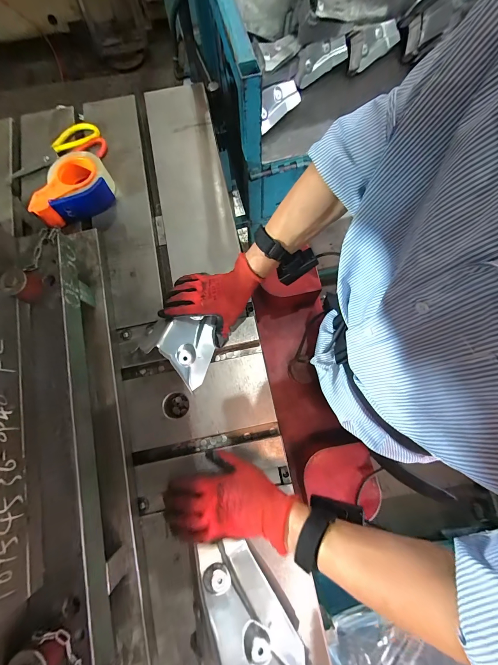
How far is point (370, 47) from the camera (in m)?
0.957
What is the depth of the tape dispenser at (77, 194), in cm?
57.8
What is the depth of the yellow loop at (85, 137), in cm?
63.9
